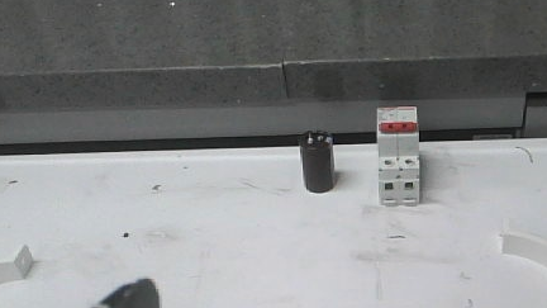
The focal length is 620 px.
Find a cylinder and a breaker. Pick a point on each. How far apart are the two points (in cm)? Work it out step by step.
Cylinder: pixel (314, 142), depth ≈ 54.3 cm
Breaker: pixel (399, 134), depth ≈ 51.6 cm
Offset in the image plane ≈ 7.2 cm
Depth offset = 54.3 − 51.6 = 2.7 cm
Distance = √(offset in the image plane² + depth offset²) = √(7.2² + 2.7²) = 7.7 cm
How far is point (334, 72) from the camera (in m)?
0.574
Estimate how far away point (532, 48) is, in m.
0.561
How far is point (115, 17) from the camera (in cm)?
68.3
